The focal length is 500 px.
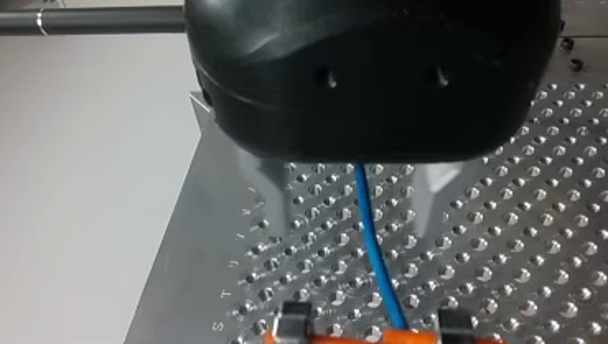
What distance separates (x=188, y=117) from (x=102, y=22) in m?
0.938

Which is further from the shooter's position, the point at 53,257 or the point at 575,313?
the point at 53,257

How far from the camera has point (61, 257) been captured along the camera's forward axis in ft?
3.938

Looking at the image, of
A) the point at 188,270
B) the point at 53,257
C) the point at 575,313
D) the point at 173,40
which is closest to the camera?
the point at 575,313

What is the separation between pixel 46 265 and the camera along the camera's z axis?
1188 mm

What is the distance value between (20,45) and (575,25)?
6.378ft

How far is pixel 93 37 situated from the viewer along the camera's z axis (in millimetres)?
1858

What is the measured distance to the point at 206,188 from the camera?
342 millimetres

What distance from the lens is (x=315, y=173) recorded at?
13.35 inches

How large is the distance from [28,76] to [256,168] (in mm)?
1676

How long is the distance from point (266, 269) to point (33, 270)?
109.6cm

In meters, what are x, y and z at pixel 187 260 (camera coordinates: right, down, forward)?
(-0.070, 0.054, 0.301)

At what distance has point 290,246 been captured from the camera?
0.295m

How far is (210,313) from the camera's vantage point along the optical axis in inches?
10.75

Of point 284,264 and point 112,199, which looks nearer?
point 284,264

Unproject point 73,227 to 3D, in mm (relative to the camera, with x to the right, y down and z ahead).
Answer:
(-577, 141, 1267)

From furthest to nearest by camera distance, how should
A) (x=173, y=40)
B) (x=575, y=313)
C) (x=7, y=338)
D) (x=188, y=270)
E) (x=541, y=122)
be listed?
(x=173, y=40)
(x=7, y=338)
(x=541, y=122)
(x=188, y=270)
(x=575, y=313)

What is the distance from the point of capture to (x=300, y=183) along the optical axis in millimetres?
334

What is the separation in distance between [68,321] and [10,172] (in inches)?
22.19

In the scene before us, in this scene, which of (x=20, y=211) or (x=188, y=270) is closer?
(x=188, y=270)

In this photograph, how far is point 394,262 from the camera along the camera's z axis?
280 millimetres

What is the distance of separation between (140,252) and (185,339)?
0.995 m

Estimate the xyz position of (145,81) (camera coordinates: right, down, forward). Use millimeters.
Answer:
(-509, -291, 1647)
